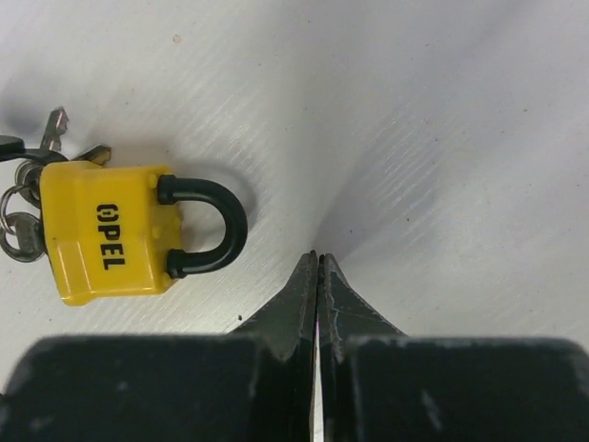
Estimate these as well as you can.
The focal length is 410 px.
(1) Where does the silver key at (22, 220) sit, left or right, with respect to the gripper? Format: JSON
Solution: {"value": "left"}
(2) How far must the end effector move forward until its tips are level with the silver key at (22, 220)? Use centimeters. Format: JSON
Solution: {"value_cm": 1.0}
